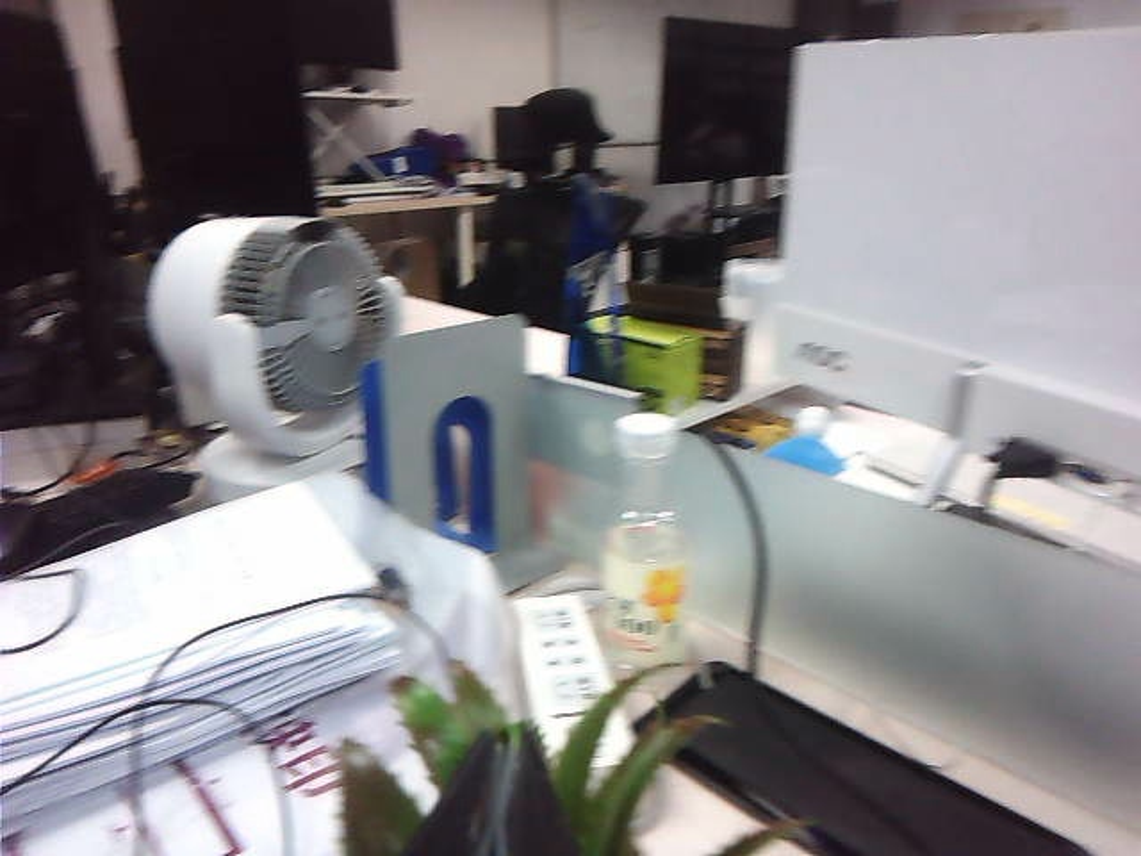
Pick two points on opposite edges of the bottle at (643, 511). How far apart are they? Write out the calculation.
Actual size ≈ 18.3 cm
Edges: (643, 414), (643, 667)
Size in the image = 667 − 414 = 253 px
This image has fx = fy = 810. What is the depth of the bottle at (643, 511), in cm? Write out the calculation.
Depth = focal length × actual size / size in the image = 810 × 18.3 / 253 = 58.6 cm
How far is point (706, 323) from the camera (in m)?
0.915
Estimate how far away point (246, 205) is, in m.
1.200
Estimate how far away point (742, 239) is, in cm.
432.6
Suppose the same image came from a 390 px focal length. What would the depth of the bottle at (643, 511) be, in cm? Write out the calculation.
Depth = focal length × actual size / size in the image = 390 × 18.3 / 253 = 28.2 cm
